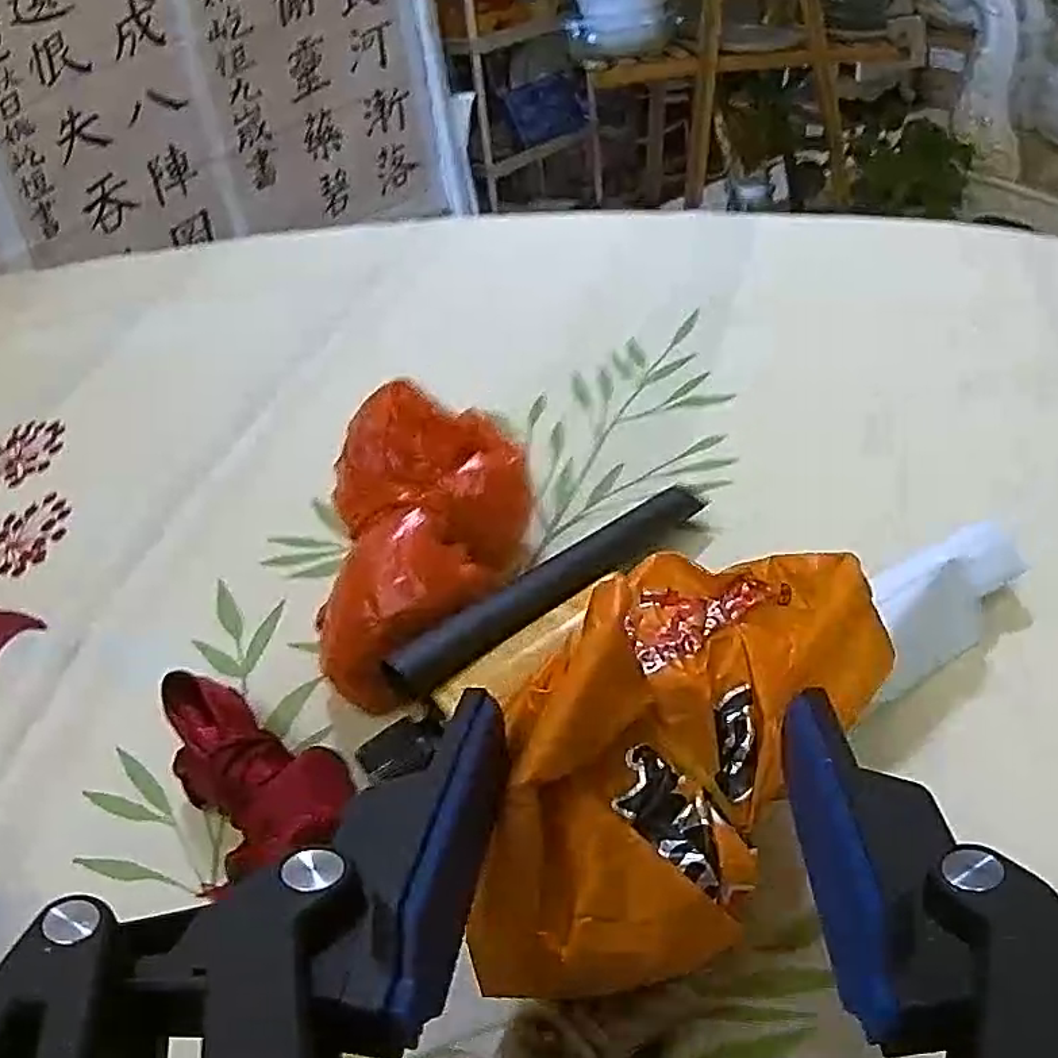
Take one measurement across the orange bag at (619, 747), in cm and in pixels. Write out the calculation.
True span ≈ 4.0 cm
Edges: (517, 690), (754, 824)
Apparent span = sqrt((754 - 517)^2 + (824 - 690)^2) = 272 px
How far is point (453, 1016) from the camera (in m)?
0.133
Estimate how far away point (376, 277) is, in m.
0.356
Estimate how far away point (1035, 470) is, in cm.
22.7
